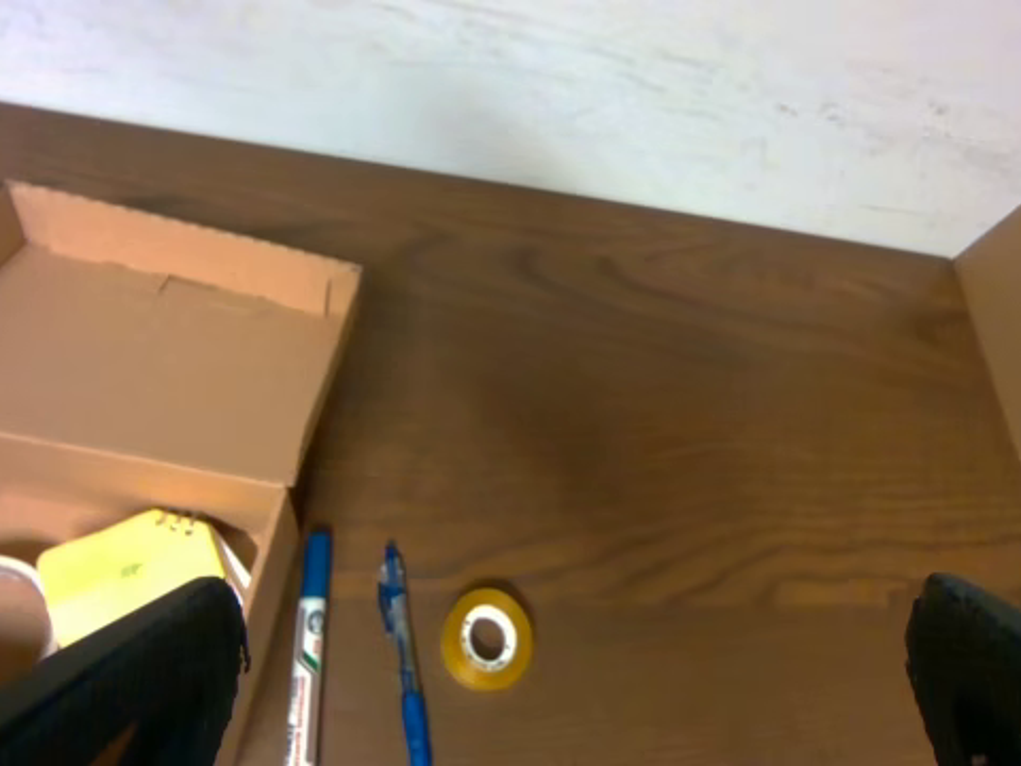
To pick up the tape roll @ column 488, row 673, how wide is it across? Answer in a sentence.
To fit around the tape roll @ column 488, row 673, the fingers should spread 5.5 cm.

